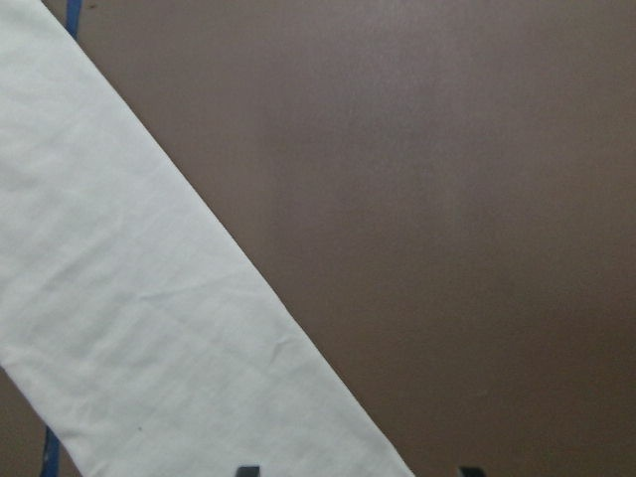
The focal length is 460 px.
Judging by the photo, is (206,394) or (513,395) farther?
(206,394)

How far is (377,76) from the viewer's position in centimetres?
23.4

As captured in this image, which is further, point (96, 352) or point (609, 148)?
point (96, 352)

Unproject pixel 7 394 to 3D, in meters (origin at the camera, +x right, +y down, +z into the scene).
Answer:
(-0.162, 0.082, 0.237)

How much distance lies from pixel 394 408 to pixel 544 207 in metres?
0.114

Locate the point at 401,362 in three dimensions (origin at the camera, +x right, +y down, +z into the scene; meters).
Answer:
(0.038, 0.057, 0.209)

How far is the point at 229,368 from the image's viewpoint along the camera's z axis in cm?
22.0

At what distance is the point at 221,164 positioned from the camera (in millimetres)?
239

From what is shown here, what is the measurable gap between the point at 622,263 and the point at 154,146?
23.4cm

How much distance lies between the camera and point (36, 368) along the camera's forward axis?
0.236 metres

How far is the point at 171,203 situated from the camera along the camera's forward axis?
0.239m

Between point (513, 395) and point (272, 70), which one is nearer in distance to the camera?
point (513, 395)

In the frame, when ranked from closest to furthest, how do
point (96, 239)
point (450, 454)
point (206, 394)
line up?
1. point (450, 454)
2. point (206, 394)
3. point (96, 239)

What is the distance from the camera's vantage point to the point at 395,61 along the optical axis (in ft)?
0.766

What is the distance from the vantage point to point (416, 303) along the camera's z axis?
8.35 inches

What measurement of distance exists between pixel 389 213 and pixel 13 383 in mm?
212

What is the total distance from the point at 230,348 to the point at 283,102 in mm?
127

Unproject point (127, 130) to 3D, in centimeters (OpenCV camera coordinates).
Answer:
(-10.4, -5.8, 25.1)

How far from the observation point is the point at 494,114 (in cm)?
22.1

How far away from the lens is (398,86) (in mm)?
231

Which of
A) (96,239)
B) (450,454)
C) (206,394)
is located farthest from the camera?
(96,239)

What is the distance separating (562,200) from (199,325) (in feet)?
0.595

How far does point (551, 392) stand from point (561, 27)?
0.172m
